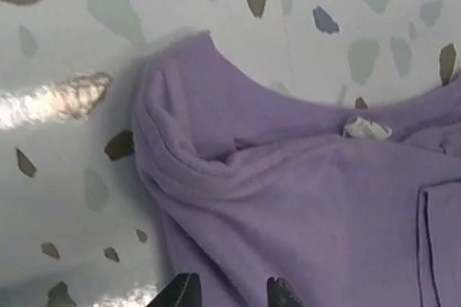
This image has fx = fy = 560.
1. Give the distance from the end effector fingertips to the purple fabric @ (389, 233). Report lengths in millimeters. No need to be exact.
125 millimeters
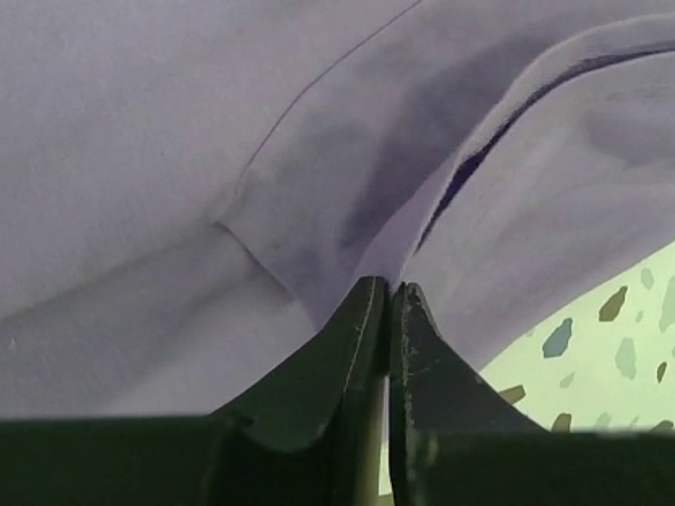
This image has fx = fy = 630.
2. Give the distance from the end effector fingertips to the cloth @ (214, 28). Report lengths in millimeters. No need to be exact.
84 millimeters
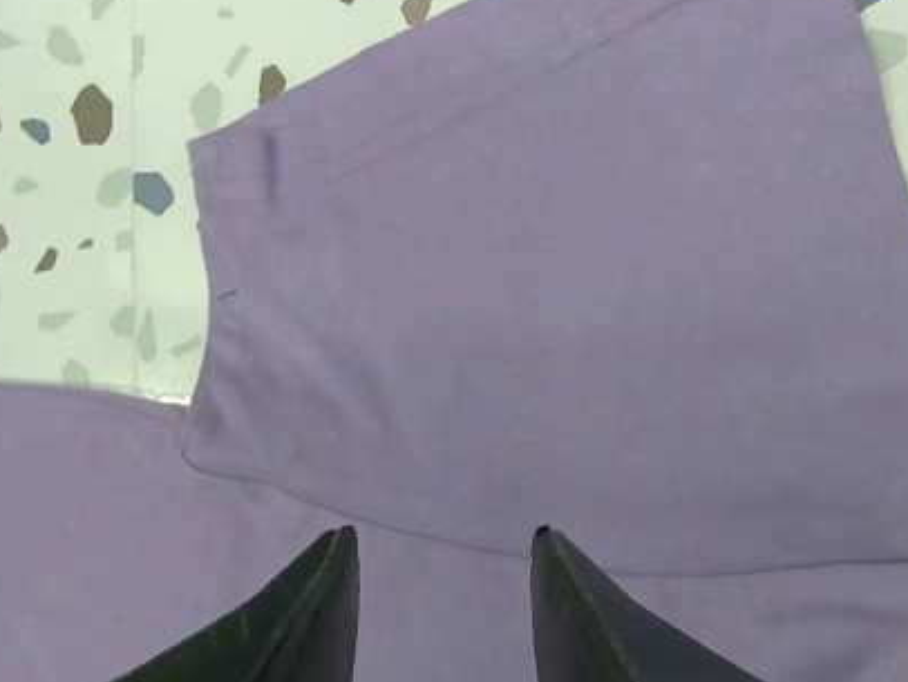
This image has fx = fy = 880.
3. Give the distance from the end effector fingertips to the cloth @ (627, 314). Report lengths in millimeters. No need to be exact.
117 millimeters
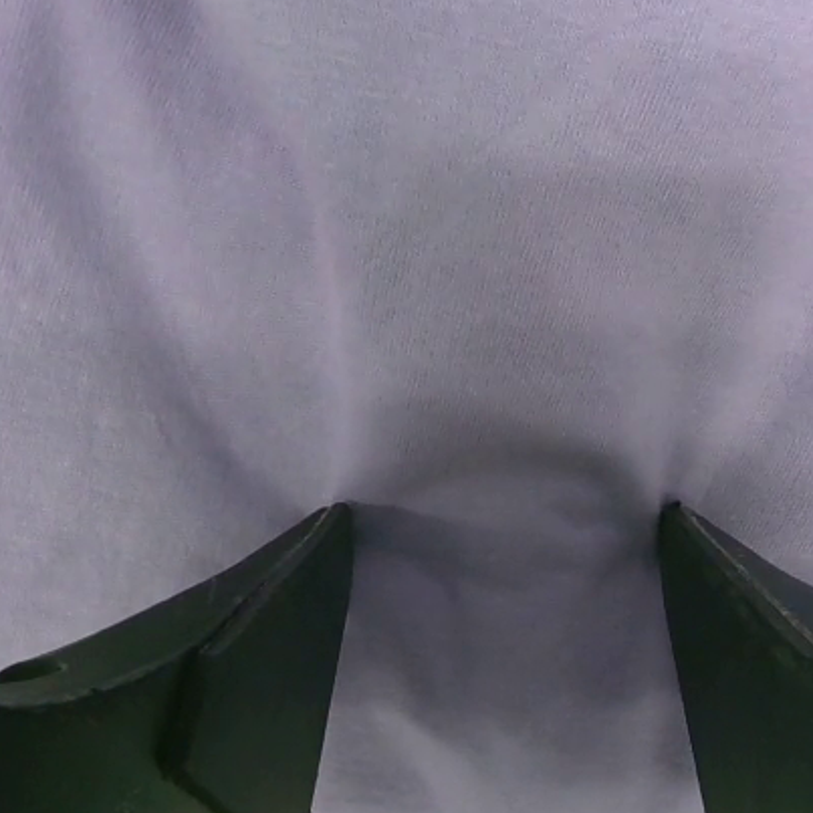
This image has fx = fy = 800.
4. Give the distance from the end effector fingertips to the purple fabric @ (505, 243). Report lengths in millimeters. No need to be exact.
53 millimeters
